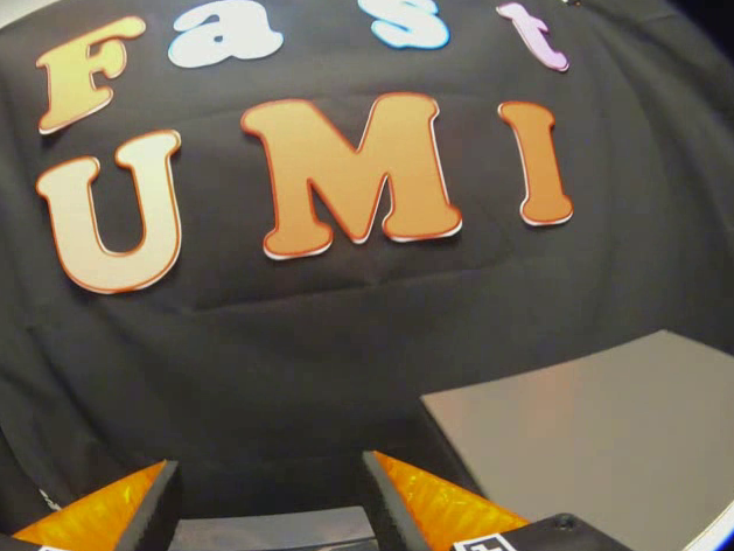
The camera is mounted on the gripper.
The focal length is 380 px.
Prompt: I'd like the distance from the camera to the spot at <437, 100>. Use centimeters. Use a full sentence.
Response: From where the picture was taken, the spot at <437, 100> is about 69.2 centimeters away.

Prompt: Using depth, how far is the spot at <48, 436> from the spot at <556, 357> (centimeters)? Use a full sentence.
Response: The straight-line distance between the spot at <48, 436> and the spot at <556, 357> is 120.6 centimeters.

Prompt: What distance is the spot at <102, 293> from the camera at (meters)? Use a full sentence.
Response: From the lens, the spot at <102, 293> is about 0.604 meters away.

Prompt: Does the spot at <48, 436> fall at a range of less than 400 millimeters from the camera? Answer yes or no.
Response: No

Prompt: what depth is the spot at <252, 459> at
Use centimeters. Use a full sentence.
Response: The distance from the camera to the spot at <252, 459> is 69.4 centimeters.

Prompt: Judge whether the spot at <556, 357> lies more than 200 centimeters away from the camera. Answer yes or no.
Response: No

